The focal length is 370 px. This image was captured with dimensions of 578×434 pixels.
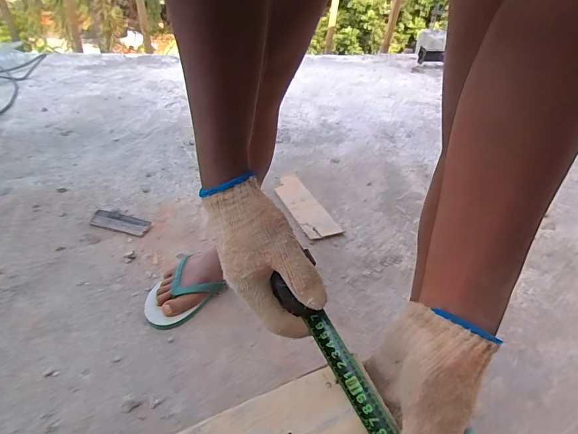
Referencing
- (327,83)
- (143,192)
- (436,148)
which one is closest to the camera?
(143,192)

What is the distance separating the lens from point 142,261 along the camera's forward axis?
826 mm

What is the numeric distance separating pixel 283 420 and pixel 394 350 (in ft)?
0.362

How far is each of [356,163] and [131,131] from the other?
80.8 cm

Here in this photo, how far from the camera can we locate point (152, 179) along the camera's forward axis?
109.7cm

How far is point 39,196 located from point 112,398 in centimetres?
65.7

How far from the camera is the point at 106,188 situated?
103.5 centimetres

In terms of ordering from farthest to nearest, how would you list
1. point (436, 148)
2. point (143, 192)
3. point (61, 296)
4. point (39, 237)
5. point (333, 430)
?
point (436, 148)
point (143, 192)
point (39, 237)
point (61, 296)
point (333, 430)

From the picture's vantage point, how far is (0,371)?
61.6 centimetres

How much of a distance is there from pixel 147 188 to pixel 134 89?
2.506ft

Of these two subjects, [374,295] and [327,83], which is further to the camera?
[327,83]

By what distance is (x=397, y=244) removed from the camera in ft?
3.099

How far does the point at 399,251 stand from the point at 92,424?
0.716m

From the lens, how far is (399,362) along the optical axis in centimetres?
31.9

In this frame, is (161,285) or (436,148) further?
(436,148)

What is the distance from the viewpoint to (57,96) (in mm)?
1449

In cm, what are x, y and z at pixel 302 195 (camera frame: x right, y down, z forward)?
(4.0, -6.4, 111.1)

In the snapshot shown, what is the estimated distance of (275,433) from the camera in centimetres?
29.8

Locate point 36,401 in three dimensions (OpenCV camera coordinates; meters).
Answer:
(-0.409, 0.298, 0.581)

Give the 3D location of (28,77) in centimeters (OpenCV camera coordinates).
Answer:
(-117.7, -63.0, 161.7)

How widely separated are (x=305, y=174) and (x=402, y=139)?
436 mm

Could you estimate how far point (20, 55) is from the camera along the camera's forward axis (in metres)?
1.781

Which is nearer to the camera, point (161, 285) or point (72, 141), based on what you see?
point (161, 285)
